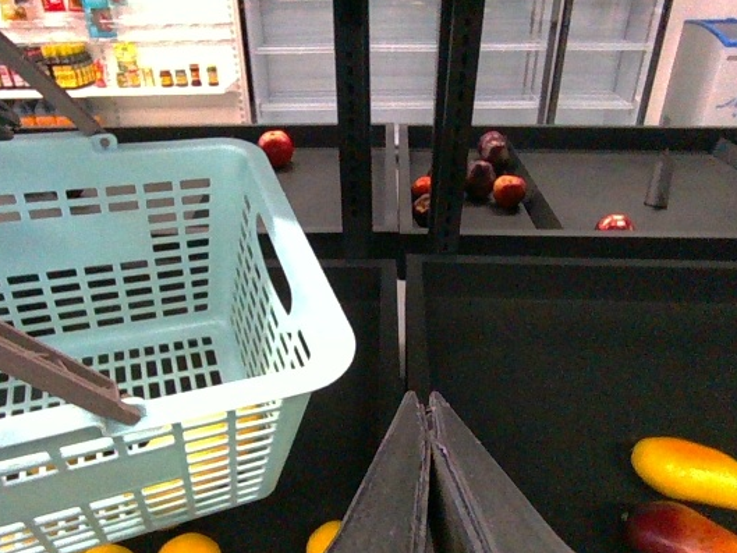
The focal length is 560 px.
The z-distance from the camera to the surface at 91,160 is 44 cm.
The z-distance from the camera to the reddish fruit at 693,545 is 49 cm.
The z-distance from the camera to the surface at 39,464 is 26 cm.
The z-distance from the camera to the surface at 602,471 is 60 cm.
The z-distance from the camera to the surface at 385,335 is 73 cm.
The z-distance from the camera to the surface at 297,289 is 34 cm.
